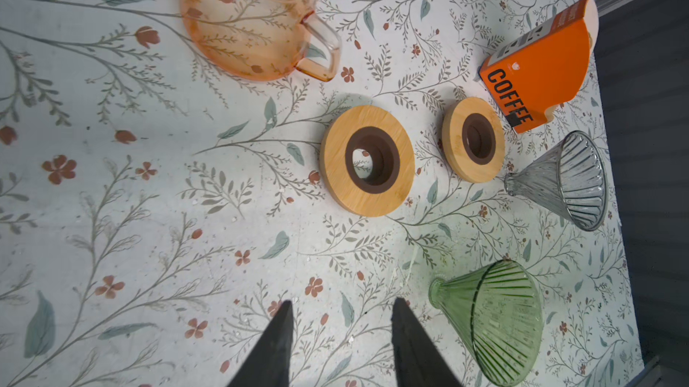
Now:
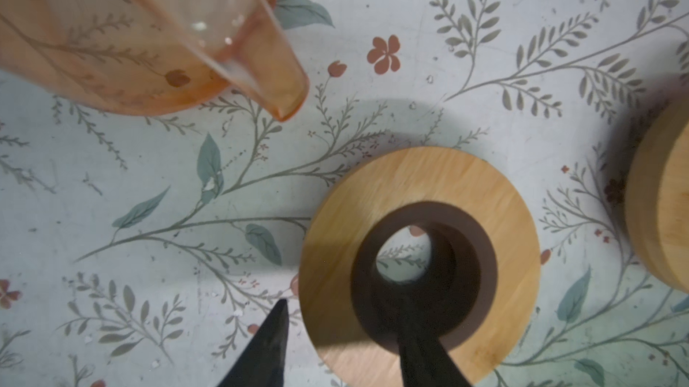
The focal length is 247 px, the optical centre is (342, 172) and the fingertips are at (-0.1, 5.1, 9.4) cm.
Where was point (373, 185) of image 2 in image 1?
[351, 118]
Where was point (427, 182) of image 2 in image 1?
[371, 119]
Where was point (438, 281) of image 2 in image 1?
[377, 172]
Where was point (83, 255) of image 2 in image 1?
[198, 151]
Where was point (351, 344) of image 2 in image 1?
[346, 187]
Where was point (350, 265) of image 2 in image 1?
[344, 150]
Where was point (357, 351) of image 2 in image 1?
[349, 190]
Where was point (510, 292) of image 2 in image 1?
[404, 168]
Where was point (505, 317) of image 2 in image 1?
[403, 179]
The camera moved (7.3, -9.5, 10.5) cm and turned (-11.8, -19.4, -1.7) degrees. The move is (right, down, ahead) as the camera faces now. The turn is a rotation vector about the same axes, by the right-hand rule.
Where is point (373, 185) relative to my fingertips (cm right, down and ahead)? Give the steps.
Match in image 1: (351, 118)
Lens distortion: small
With the camera's turn undone = (351, 118) rotated by (11.8, 19.4, 1.7) degrees = (446, 56)
Disparity in y = 56 - 185 = -129 px
Pixels from centre = 56 - 172 = -116 px
Depth = (focal length * move down - pixels from centre * move ahead) / disparity = (247 * (-9.5) - (-116) * 10.5) / (-129) = (-2346.5 - (-1218)) / (-129) = -1128.5 / (-129) = 8.7 cm
Right of the camera = (x - centre x) * depth / focal length = (373 - 342) * 8.7 / 247 = 1.1 cm
Down from the camera = (y - centre y) * depth / focal length = (185 - 172) * 8.7 / 247 = 0.5 cm
Offset = (right, down, depth) - fingertips = (1.1, 0.5, 8.7) - (-0.1, 5.1, 9.4) = (1.2, -4.6, -0.7) cm
Between the fingers? no
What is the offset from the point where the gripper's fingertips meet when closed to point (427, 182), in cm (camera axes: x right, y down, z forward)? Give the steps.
Match in image 1: (371, 119)
Lens distortion: small, but non-square pixels can throw off triangulation
Estimated depth ≈ 9.6 cm
Right of the camera = (x - centre x) * depth / focal length = (427 - 342) * 9.6 / 247 = 3.3 cm
Down from the camera = (y - centre y) * depth / focal length = (182 - 172) * 9.6 / 247 = 0.4 cm
Offset = (right, down, depth) - fingertips = (3.3, 0.4, 9.6) - (-0.1, 5.1, 9.4) = (3.4, -4.7, 0.2) cm
Between the fingers? no
